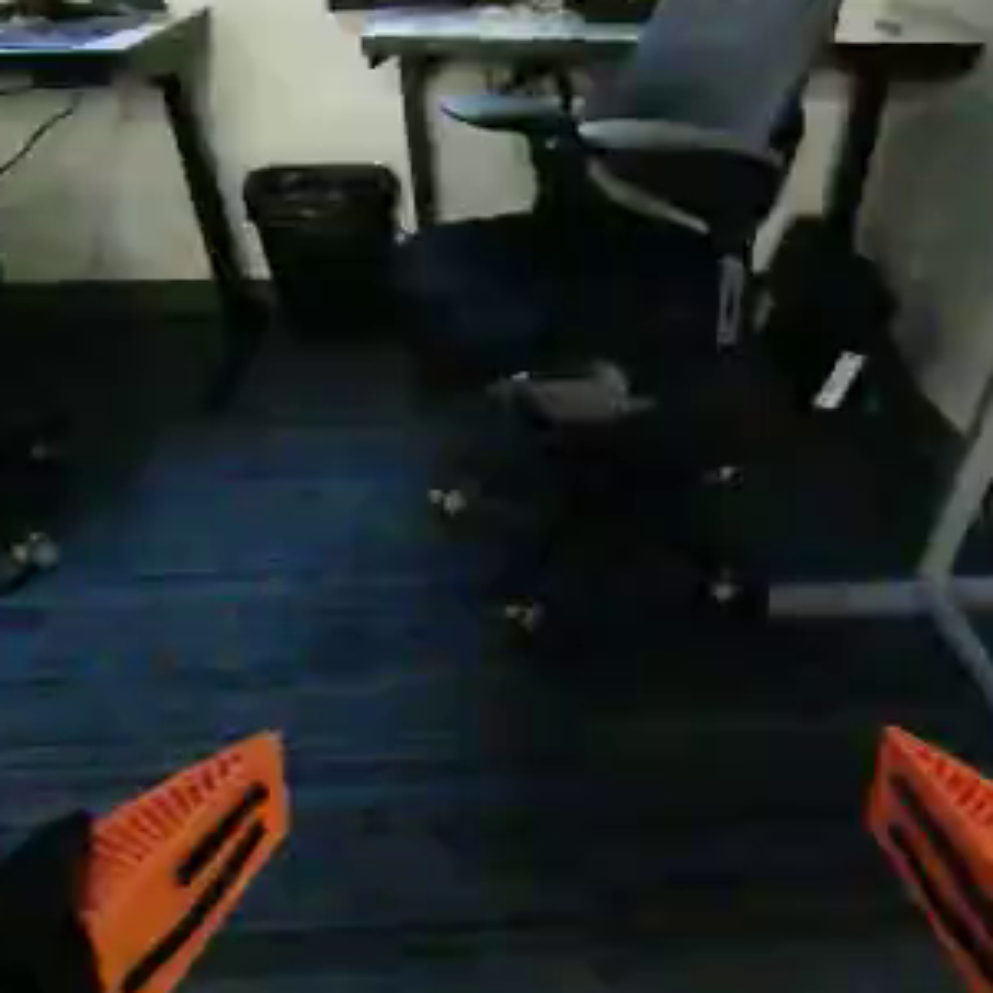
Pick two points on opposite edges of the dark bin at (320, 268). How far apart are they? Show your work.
Real size ~ 42.5 cm
Endpoints: (320, 166), (320, 333)
Size in pixels = 333 - 166 = 167 px
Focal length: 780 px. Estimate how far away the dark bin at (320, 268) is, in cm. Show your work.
Distance = focal length * real size / size in pixels = 780 * 42.5 / 167 = 198.5 cm
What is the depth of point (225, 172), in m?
2.145
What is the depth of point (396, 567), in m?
1.513
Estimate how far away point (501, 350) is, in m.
1.103
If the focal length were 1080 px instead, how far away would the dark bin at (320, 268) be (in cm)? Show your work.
Distance = focal length * real size / size in pixels = 1080 * 42.5 / 167 = 274.9 cm
